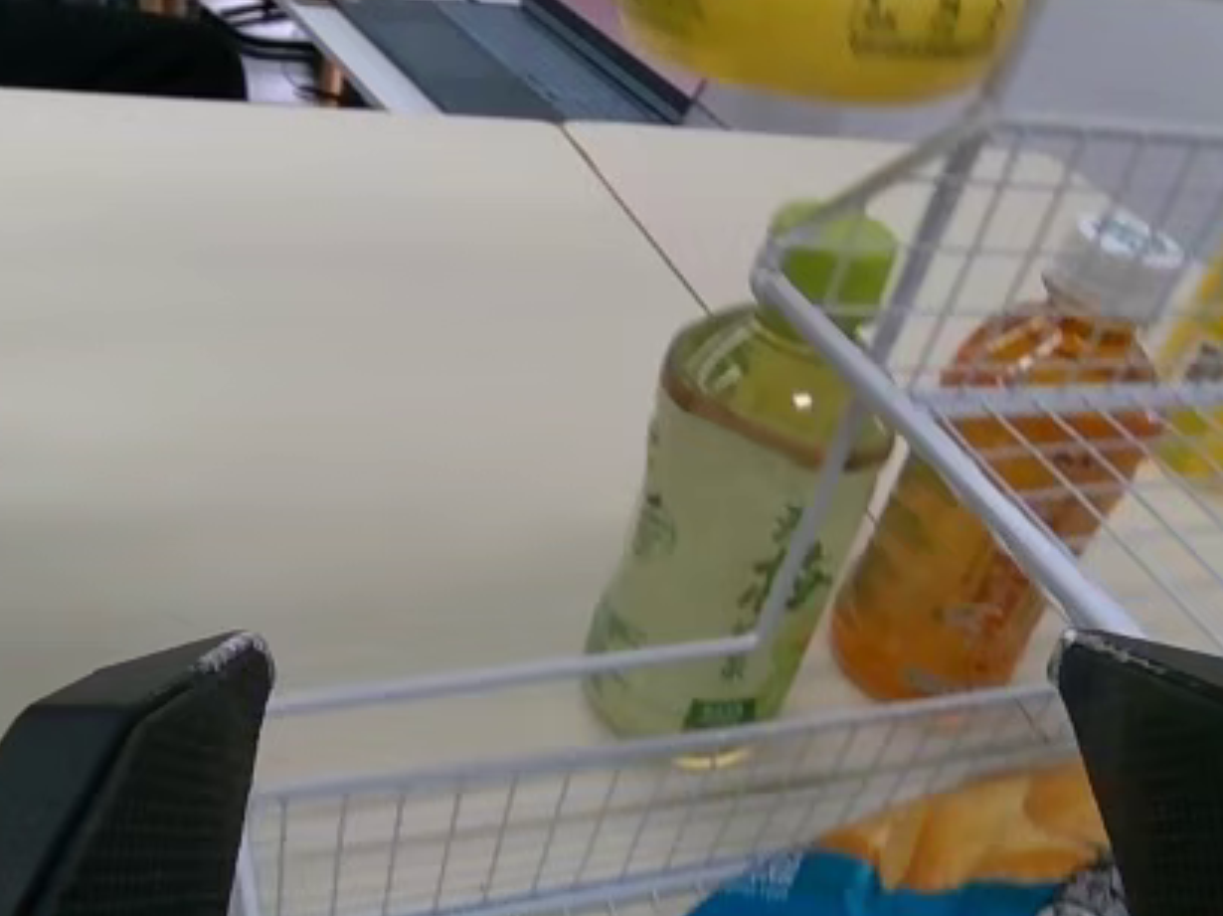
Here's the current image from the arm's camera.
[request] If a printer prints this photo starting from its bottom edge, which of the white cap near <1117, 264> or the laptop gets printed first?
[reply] the white cap
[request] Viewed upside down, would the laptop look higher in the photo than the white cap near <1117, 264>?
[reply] no
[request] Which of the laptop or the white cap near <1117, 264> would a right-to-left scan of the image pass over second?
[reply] the laptop
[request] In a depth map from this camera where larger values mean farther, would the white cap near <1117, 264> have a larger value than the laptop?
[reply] no
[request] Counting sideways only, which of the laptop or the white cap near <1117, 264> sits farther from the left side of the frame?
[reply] the white cap
